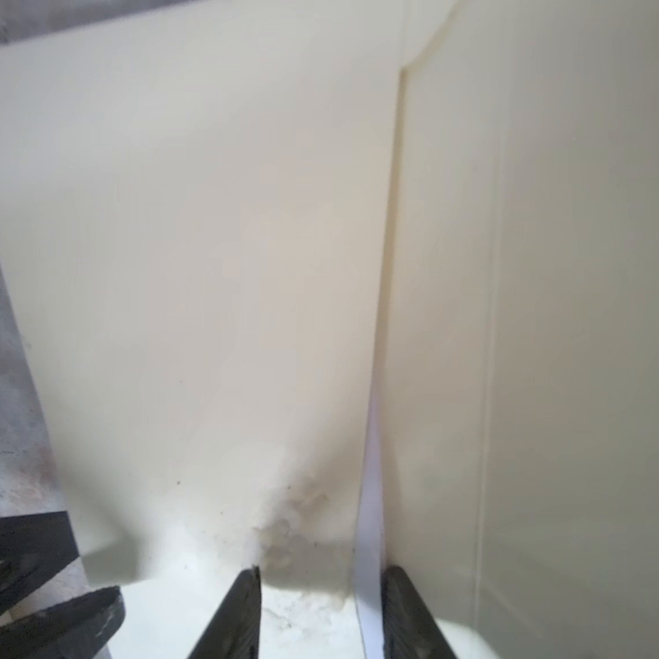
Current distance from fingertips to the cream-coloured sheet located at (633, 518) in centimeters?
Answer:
7.0 cm
